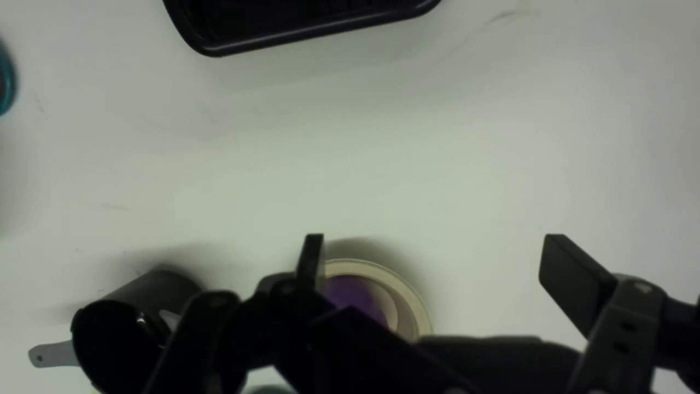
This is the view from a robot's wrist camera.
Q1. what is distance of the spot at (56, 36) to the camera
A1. about 0.40 m

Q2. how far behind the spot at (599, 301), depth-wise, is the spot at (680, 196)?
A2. about 0.23 m

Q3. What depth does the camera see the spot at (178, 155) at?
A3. about 0.42 m

